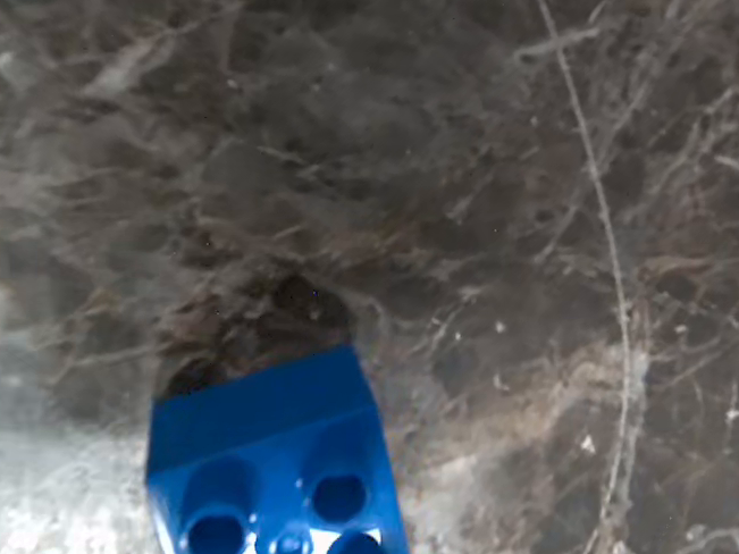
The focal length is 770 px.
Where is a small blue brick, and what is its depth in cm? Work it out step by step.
Position in the image: (269, 475)
Opposite edges: (163, 551), (392, 482)
Size in pixels = sqrt((392 - 163)**2 + (551 - 482)**2) = 239 px
Actual size ~ 3.1 cm
Depth = focal length * actual size / size in pixels = 770 * 3.1 / 239 = 10.0 cm
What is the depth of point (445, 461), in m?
0.129
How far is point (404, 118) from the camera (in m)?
0.114
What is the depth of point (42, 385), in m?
0.112
